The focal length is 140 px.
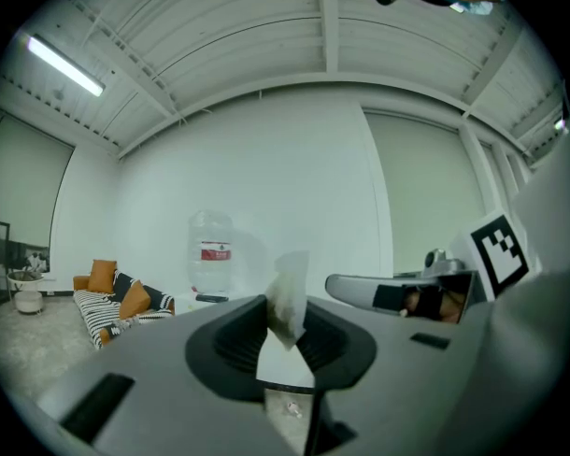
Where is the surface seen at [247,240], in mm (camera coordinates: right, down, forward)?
(-260, 87, 947)

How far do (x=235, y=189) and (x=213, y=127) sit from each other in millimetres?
917

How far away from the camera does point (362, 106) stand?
3.485 feet

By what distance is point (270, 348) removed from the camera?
0.783 meters

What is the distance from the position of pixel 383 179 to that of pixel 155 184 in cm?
229.3

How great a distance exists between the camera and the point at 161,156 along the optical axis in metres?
1.373

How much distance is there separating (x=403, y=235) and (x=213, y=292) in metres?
1.335

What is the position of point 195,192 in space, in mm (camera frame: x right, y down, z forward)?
(-802, -325, 1122)

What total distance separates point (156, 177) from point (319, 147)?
6.124 ft

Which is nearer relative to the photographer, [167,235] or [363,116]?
[363,116]

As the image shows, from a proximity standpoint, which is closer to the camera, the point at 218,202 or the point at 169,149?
the point at 218,202

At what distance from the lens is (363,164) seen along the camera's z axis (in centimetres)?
90.0

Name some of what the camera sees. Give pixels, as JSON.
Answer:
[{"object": "small whitish packet", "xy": [287, 303]}]

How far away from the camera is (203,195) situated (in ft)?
3.592

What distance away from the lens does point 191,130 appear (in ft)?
4.374

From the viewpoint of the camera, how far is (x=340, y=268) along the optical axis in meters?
0.813

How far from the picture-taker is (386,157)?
3.293 feet

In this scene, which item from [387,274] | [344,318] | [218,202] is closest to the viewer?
[344,318]
